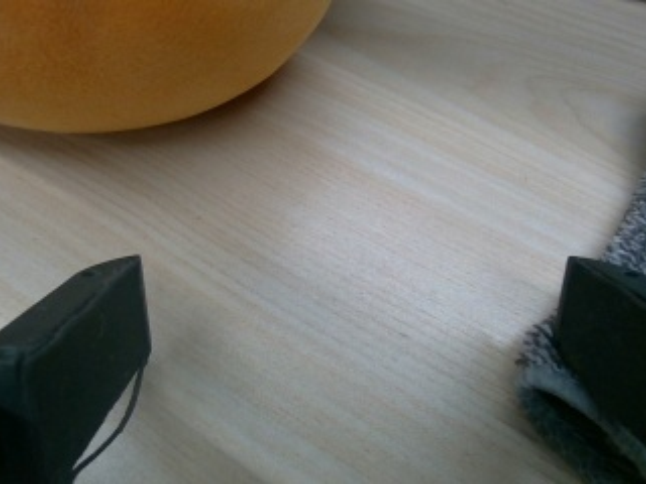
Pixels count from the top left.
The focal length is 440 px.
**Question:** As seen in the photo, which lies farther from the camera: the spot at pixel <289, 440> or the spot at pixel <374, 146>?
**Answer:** the spot at pixel <374, 146>

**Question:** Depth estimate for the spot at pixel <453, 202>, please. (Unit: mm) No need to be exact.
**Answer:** 128 mm

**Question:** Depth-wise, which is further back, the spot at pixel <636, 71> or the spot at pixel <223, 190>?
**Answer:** the spot at pixel <636, 71>

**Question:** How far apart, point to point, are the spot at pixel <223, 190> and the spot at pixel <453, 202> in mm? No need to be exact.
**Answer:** 67 mm

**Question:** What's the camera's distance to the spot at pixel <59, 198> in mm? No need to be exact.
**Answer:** 120 mm

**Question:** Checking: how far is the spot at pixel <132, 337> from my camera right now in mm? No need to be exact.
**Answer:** 75 mm

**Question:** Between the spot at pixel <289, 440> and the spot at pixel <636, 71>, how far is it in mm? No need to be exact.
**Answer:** 177 mm

